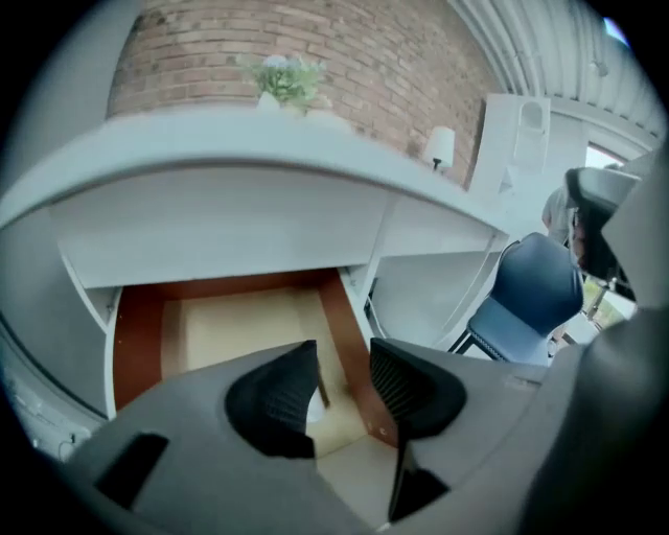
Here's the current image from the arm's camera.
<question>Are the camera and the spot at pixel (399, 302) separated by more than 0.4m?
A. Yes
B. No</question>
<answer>A.</answer>
